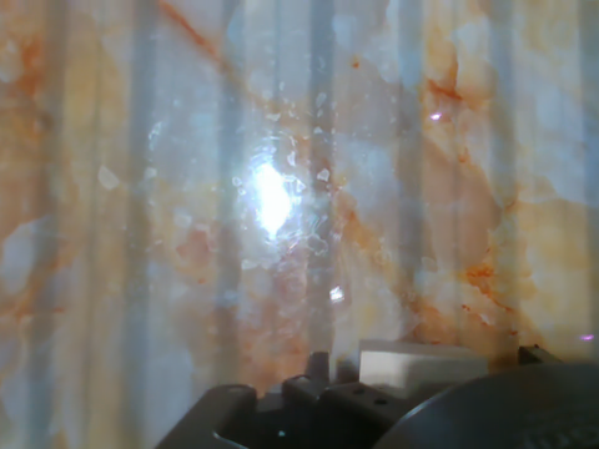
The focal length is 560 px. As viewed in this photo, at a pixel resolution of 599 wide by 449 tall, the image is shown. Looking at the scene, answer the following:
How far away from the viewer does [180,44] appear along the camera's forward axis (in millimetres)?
292

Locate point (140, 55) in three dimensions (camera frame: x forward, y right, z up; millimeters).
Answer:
(293, -81, 86)

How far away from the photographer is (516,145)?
0.904ft

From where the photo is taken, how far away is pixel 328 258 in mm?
277

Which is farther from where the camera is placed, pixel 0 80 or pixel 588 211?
pixel 0 80

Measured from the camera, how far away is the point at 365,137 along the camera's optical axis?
28.1 cm

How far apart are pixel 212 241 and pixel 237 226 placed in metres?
0.014

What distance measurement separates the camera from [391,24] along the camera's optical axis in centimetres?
28.6

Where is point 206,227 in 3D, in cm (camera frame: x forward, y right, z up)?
(28.3, -4.6, -0.2)

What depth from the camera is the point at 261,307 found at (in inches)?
10.93

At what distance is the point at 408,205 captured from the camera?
0.907 ft

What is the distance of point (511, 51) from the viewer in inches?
11.03

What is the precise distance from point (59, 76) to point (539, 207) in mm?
249

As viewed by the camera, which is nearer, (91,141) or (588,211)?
(588,211)

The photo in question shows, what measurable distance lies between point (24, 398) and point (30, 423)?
0.041 feet

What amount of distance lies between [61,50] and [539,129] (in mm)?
244

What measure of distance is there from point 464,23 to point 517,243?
11.4 cm

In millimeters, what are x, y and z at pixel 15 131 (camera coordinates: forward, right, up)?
(293, -143, 47)

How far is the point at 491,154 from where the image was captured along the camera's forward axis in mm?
276

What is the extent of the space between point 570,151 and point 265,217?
155mm
